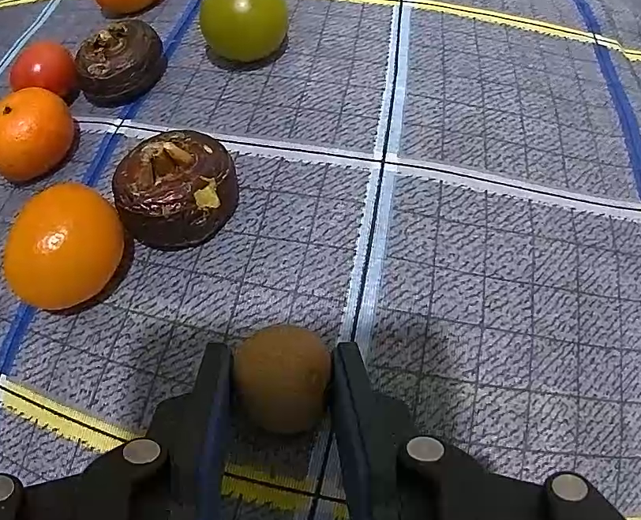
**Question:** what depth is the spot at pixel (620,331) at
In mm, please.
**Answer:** The depth is 130 mm.

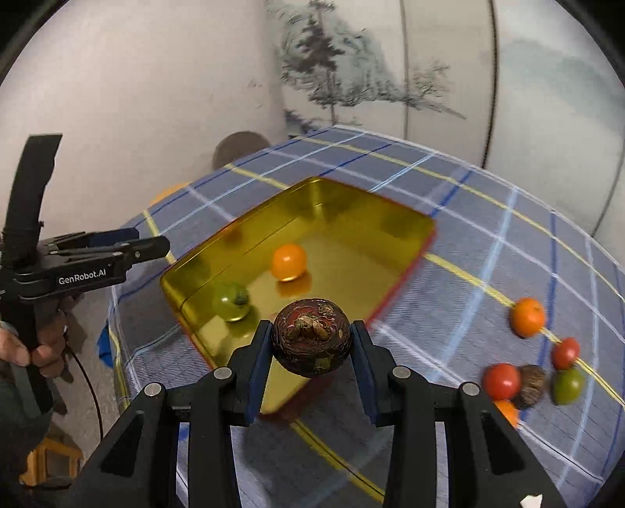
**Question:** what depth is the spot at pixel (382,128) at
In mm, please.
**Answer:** The depth is 1054 mm.

